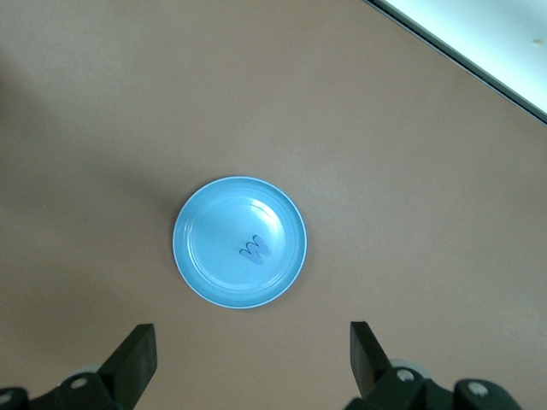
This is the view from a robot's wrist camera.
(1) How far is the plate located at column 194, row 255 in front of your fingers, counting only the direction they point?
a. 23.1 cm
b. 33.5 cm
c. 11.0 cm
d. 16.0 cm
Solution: b
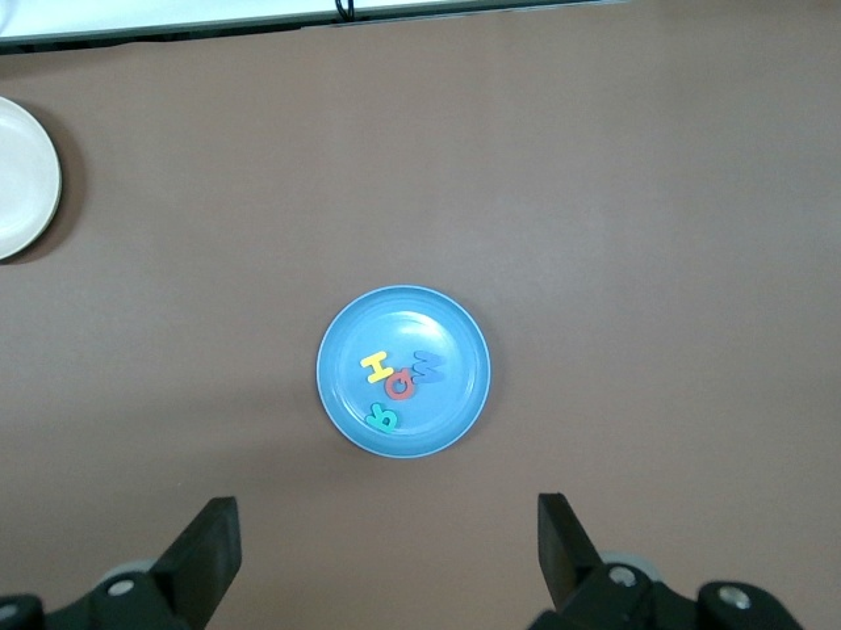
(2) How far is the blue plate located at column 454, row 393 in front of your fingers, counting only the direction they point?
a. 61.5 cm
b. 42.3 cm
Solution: b
